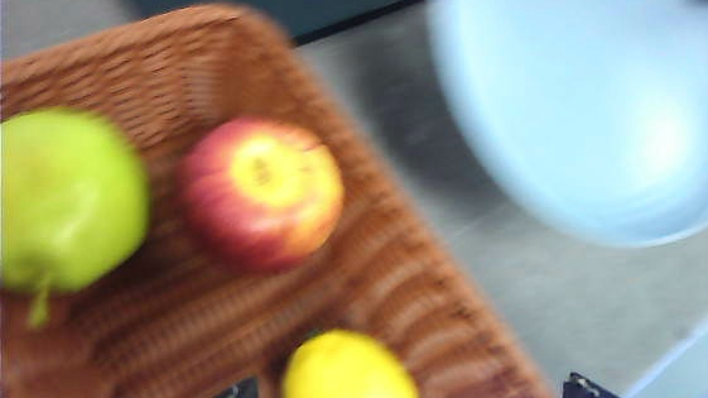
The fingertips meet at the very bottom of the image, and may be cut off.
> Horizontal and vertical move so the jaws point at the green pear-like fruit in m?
0.138 m left, 0.029 m up.
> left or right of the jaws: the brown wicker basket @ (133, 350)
Left.
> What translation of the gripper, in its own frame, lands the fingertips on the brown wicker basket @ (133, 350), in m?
0.136 m left, 0.059 m down, 0.136 m forward.
